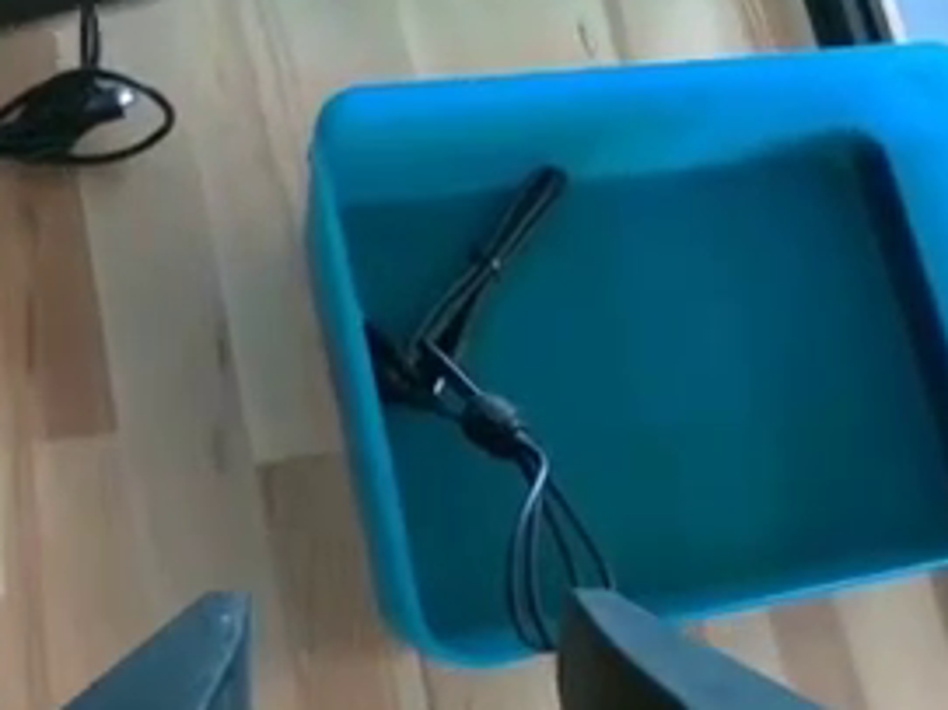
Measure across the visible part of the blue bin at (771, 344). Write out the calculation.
Real span ~ 19.5 cm
Opposite edges: (646, 68), (761, 598)
Span in the image = sqrt((761 - 646)**2 + (598 - 68)**2) = 542 px
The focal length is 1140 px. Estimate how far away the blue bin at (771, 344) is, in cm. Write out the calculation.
Depth = focal length * real span / span in the image = 1140 * 19.5 / 542 = 41.0 cm
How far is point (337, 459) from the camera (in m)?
0.406
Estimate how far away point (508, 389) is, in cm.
42.2
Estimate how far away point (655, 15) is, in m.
0.477
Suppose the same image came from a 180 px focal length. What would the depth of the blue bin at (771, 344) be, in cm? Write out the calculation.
Depth = focal length * real span / span in the image = 180 * 19.5 / 542 = 6.5 cm
